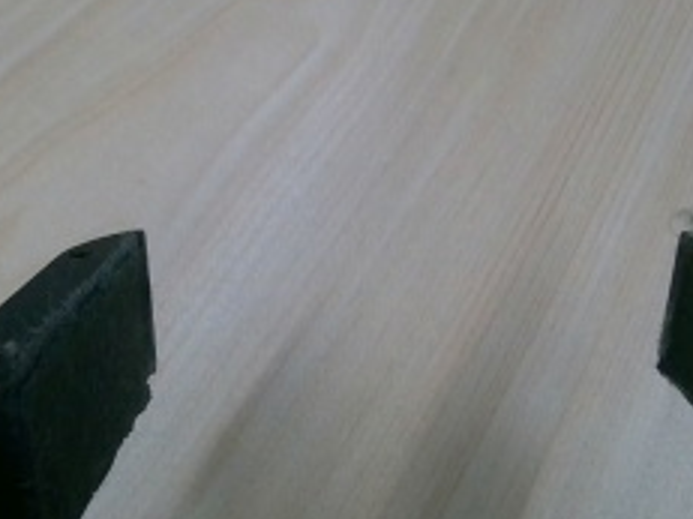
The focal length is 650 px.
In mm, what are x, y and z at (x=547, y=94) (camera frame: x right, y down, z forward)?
(53, -43, 168)

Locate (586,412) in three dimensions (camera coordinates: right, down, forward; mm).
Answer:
(48, 31, 132)

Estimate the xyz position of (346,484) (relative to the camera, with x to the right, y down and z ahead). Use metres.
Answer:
(0.000, 0.042, 0.125)

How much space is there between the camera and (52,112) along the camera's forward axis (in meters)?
0.159

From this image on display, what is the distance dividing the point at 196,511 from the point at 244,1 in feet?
0.431

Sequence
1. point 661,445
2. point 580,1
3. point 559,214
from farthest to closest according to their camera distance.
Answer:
point 580,1 → point 559,214 → point 661,445

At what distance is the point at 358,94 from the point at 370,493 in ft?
0.314

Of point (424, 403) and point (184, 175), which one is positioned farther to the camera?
point (184, 175)

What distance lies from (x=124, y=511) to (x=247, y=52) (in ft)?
0.371

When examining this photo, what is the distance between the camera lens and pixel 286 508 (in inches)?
4.83

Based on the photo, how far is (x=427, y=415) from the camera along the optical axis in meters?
0.131

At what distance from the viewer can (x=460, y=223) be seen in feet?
0.492

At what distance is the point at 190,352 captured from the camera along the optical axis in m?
0.135

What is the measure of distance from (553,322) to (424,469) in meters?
0.042

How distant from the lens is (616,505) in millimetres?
125

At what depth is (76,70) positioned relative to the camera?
0.165 meters

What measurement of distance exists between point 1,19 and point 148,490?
0.131 meters

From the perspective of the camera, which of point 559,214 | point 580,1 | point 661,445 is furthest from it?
point 580,1

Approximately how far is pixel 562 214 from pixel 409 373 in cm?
5.4

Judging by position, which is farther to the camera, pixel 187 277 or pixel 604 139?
pixel 604 139

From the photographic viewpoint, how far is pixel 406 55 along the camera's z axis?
172 mm

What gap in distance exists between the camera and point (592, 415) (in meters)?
0.132
